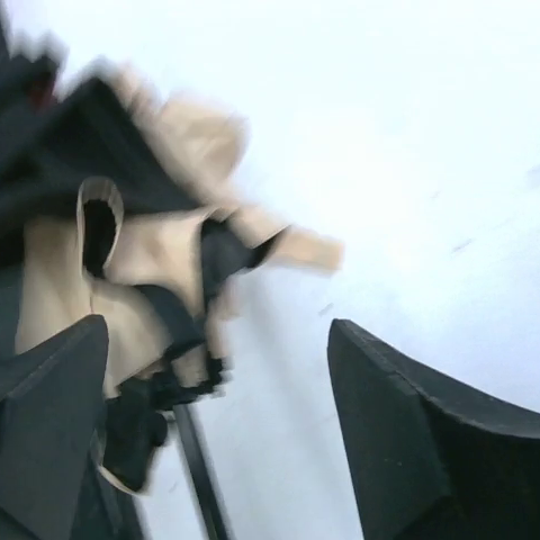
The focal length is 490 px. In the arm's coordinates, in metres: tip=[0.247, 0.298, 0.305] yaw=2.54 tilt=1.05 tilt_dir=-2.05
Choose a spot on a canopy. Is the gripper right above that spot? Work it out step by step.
Canopy: pixel (137, 249)
Where the gripper would land: (291, 344)
Gap right in the picture ≈ -0.036 m
Gap up in the picture ≈ 0.031 m
Picture right, in the arm's axes = (cos(yaw), sin(yaw)) = (cos(2.54), sin(2.54)) = (-0.824, 0.566)
Picture up, in the arm's axes = (-sin(yaw), cos(yaw)) = (-0.566, -0.824)
Move = gap right · picture right + gap up · picture up = -0.036 · (-0.824, 0.566) + 0.031 · (-0.566, -0.824) = (0.012, -0.046) m
Goal = tip + move = (0.247, 0.298) + (0.012, -0.046) = (0.259, 0.252) m
Distance to move = √(0.012² + (-0.046)²) = 0.048 m
Lined up (within 0.02 m)? 0.048 ≥ 0.02, so no
